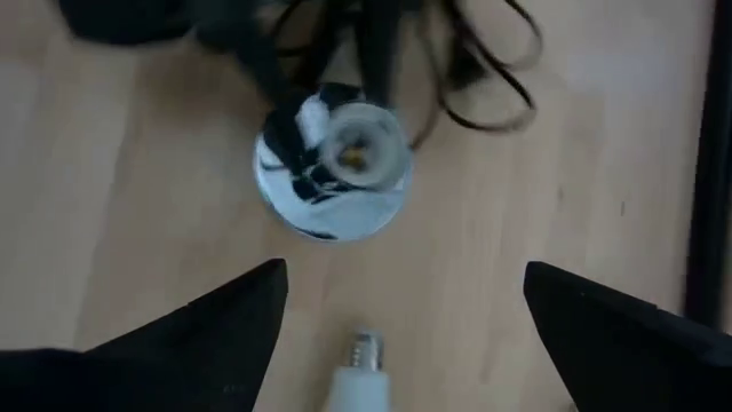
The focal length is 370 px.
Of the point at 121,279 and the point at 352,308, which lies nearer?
the point at 121,279

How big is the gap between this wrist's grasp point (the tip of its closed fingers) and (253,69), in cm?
11.1

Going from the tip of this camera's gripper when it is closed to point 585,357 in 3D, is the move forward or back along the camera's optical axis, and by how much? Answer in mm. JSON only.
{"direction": "back", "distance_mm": 29}

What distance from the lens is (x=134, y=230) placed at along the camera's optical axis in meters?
0.203

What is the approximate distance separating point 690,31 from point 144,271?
1.648 feet

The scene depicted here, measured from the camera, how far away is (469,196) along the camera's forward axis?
0.273 metres

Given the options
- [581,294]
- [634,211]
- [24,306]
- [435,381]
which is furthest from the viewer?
[634,211]

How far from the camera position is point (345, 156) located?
0.544ft

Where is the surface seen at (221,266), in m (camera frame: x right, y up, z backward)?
(-0.085, -0.034, -0.217)

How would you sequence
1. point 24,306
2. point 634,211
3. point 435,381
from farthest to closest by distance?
1. point 634,211
2. point 435,381
3. point 24,306

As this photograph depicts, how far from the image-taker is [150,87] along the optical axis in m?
0.206

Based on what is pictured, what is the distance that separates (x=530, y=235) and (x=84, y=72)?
308 mm

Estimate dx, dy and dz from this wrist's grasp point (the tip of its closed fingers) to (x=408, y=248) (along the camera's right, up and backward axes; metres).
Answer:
(0.018, -0.010, -0.147)

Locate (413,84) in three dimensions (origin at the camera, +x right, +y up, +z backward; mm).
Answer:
(32, 86, -259)

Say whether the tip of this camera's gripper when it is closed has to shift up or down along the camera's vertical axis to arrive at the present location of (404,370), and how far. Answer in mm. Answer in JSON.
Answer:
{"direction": "down", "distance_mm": 92}

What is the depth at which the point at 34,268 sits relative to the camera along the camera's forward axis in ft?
0.617

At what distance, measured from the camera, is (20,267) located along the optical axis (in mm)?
186

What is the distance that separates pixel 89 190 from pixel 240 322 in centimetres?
17.2

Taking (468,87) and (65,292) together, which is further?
(468,87)

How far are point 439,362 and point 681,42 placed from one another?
0.374 m

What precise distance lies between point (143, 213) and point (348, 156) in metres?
0.124

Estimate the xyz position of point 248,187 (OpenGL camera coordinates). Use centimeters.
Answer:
(-7.1, 1.2, -22.3)

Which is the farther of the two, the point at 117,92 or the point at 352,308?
the point at 352,308

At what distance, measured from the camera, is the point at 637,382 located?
0.066 meters

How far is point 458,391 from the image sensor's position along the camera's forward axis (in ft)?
0.877

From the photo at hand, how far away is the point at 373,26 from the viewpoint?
171mm

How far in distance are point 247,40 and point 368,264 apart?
151 mm
